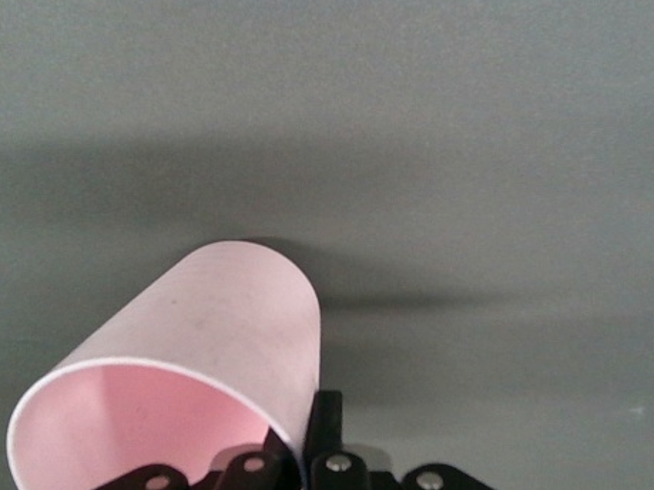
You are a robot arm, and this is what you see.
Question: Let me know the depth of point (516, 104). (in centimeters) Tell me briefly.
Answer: Roughly 18.2 centimetres.

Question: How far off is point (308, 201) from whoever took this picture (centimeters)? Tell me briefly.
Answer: Estimated at 19.4 centimetres.

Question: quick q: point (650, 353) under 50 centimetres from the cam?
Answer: yep

